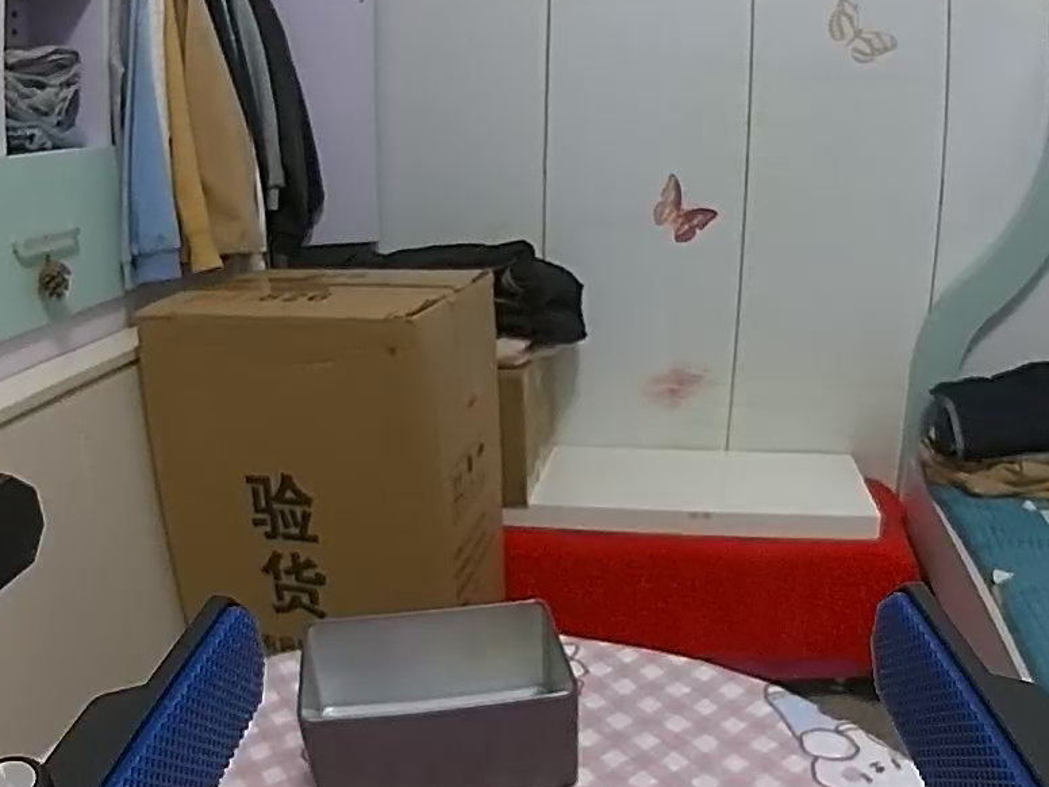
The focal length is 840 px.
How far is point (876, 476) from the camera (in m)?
1.713
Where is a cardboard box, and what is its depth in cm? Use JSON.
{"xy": [523, 386], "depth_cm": 143.4}
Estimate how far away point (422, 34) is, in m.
1.588
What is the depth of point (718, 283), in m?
1.654
